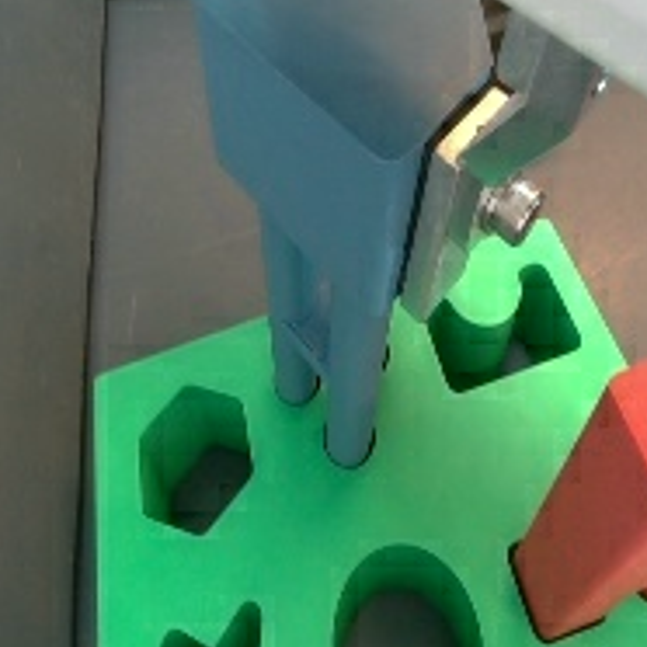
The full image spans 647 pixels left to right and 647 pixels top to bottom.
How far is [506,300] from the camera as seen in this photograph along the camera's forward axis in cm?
25.7

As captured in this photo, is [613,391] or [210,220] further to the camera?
[210,220]

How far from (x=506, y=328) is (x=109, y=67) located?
1.171 feet

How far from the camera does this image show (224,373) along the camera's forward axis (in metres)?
0.251

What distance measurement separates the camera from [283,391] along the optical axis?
0.777 ft

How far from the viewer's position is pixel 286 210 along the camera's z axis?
14.4cm

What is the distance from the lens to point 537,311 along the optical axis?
278 mm

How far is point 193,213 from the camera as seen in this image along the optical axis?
36.1cm

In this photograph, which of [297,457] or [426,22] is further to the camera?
[297,457]

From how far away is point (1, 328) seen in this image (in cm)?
27.9

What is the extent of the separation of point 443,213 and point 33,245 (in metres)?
0.280

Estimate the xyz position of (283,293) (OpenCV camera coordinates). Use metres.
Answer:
(-0.014, -0.008, 0.195)

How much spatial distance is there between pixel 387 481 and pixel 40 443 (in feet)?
0.582

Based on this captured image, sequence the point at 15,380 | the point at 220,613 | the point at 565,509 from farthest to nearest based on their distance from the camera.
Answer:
the point at 15,380
the point at 220,613
the point at 565,509

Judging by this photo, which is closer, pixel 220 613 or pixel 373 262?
pixel 373 262

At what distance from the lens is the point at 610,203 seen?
34.0 centimetres

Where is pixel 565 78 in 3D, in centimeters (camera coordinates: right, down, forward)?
(4.3, -3.3, 9.7)

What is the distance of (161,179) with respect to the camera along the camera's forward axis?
377 millimetres

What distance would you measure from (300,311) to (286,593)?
0.080 m

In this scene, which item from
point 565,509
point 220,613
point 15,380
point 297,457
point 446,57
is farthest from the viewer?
point 15,380

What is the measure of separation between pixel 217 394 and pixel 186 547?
0.053 metres

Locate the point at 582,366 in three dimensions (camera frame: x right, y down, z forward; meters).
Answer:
(0.111, 0.014, 0.240)

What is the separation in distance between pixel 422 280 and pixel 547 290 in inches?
6.11
